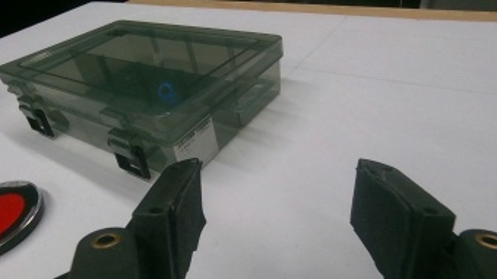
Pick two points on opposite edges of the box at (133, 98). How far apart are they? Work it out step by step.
Physical size ≈ 20.0 cm
Edge pixels: (9, 88), (259, 110)
Apparent size = sqrt((259 - 9)^2 + (110 - 88)^2) = 251 px
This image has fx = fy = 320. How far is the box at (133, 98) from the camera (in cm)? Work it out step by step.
Distance = focal length * physical size / apparent size = 320 * 20.0 / 251 = 25.5 cm
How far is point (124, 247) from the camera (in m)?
0.07
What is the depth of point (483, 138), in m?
0.20
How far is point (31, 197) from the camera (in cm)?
20.0
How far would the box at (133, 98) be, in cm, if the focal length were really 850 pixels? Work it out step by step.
Distance = focal length * physical size / apparent size = 850 * 20.0 / 251 = 67.7 cm
